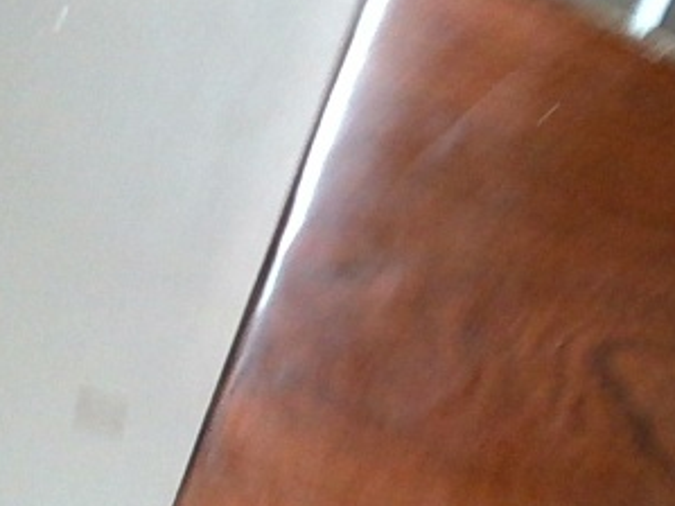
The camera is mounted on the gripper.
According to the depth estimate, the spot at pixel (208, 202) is 51.0 centimetres from the camera.
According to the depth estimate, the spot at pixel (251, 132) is 49.6 centimetres from the camera.
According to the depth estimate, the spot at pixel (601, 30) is 26.0 centimetres from the camera.
